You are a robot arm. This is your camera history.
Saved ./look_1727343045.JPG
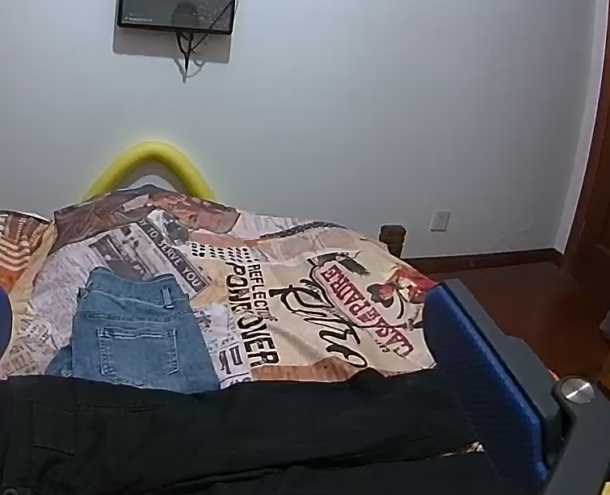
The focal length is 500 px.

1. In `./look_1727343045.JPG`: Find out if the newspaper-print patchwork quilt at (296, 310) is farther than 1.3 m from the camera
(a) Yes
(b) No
b
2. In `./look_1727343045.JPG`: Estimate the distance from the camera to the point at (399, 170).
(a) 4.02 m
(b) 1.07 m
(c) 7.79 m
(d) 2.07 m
d
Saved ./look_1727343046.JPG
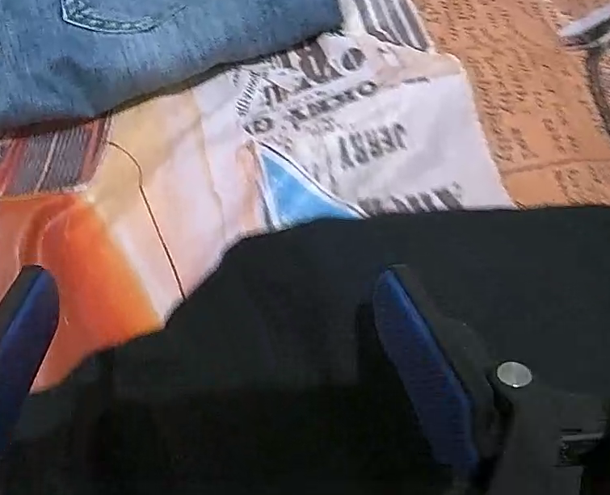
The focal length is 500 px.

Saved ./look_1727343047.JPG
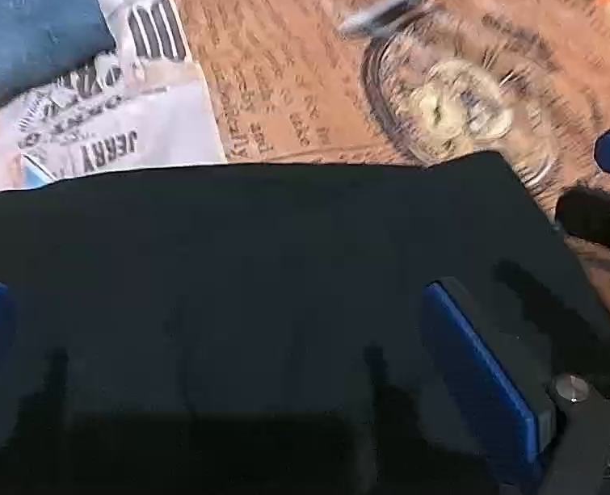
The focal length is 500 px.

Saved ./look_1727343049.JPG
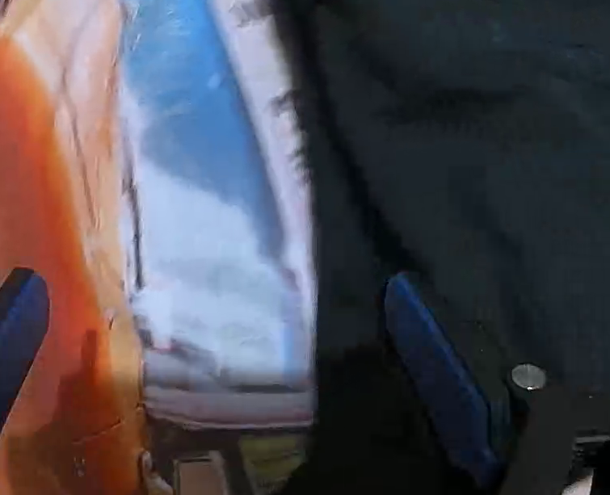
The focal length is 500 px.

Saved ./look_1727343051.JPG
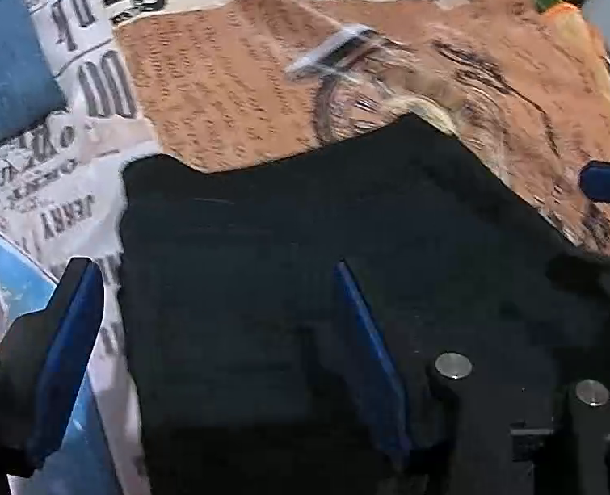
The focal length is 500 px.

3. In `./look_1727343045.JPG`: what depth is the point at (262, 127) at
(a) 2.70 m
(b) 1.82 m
b
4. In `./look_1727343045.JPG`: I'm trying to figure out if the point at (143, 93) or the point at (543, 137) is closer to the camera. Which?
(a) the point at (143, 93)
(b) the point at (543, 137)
a
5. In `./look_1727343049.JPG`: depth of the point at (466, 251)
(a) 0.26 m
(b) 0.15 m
b
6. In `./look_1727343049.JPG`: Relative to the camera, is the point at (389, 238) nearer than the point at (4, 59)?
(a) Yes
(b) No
a
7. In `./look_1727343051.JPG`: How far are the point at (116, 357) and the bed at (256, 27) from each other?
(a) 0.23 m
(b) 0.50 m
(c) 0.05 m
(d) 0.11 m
a
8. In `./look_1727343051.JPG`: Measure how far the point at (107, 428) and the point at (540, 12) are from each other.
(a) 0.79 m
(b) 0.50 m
b
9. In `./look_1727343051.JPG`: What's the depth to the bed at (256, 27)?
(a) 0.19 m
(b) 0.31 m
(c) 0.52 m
b
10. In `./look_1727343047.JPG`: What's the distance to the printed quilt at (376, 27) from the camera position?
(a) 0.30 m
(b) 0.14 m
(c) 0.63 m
a
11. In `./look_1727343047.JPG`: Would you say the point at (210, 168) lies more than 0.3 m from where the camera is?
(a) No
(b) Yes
a
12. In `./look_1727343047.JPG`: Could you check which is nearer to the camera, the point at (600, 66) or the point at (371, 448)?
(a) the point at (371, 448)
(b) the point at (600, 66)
a
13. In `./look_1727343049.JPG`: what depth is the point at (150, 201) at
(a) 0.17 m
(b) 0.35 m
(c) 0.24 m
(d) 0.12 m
a
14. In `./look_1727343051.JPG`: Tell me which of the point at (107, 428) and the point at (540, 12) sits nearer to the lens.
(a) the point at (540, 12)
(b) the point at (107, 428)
b
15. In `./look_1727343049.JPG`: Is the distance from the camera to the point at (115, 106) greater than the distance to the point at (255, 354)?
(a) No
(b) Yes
b
